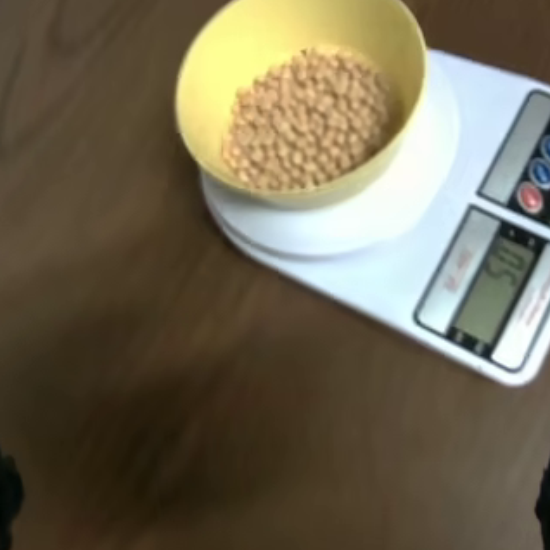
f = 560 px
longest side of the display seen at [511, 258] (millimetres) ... 52
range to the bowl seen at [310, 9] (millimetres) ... 287
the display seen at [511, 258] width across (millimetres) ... 20
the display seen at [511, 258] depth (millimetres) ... 278
